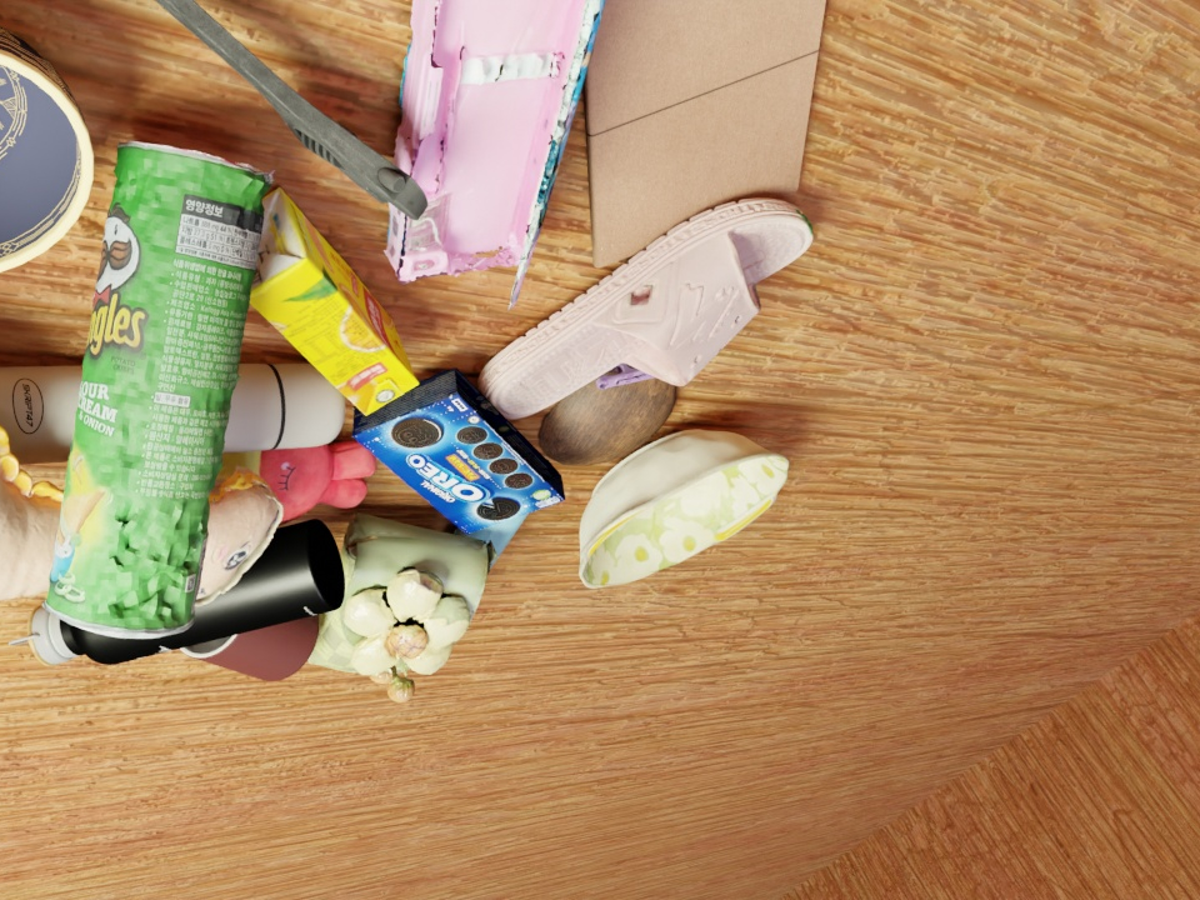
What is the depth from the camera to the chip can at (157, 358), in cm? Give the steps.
Edges: (197, 151), (116, 636)
Real span across the view ~ 23.1 cm
Apparent span = sqrt((197 - 116)**2 + (636 - 151)**2) = 492 px
Focal length ~ 1150 px
Distance = focal length * real span / apparent span = 1150 * 23.1 / 492 = 54.0 cm
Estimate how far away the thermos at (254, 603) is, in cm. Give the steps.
Edges: (11, 642), (338, 548)
Real span across the view ~ 22.7 cm
Apparent span = sqrt((338 - 11)**2 + (642 - 548)**2) = 340 px
Distance = focal length * real span / apparent span = 1150 * 22.7 / 340 = 76.8 cm
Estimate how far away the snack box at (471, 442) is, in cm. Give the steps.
Edges: (396, 398), (520, 522)
Real span across the view ~ 11.9 cm
Apparent span = sqrt((520 - 396)**2 + (522 - 398)**2) = 175 px
Distance = focal length * real span / apparent span = 1150 * 11.9 / 175 = 78.2 cm
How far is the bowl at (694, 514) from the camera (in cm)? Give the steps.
Edges: (579, 563), (787, 458)
Real span across the view ~ 18.7 cm
Apparent span = sqrt((787 - 579)**2 + (563 - 458)**2) = 233 px
Distance = focal length * real span / apparent span = 1150 * 18.7 / 233 = 92.3 cm
